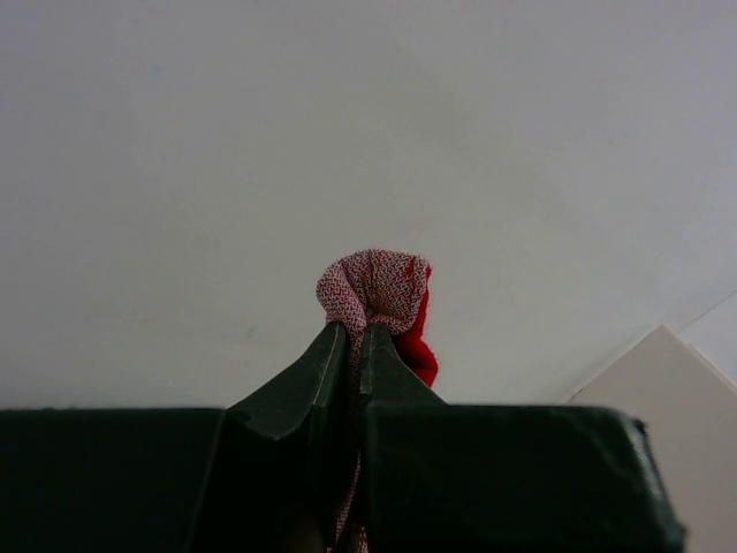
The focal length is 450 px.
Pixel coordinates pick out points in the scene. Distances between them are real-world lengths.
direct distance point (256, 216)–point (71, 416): 18.4 in
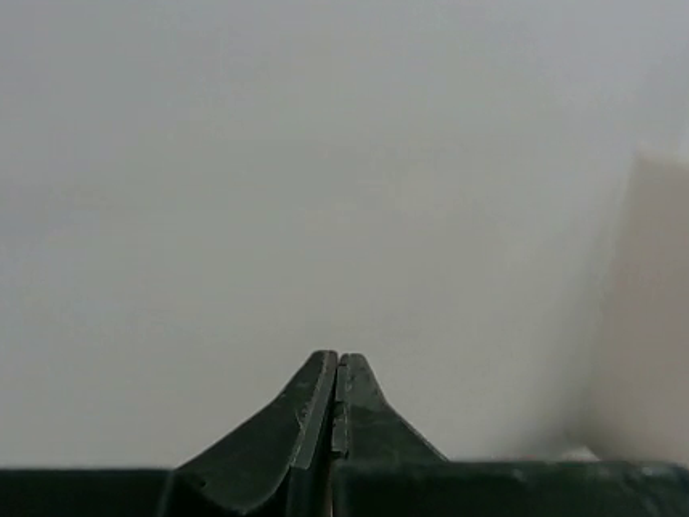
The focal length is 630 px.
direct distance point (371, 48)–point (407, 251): 9.8 in
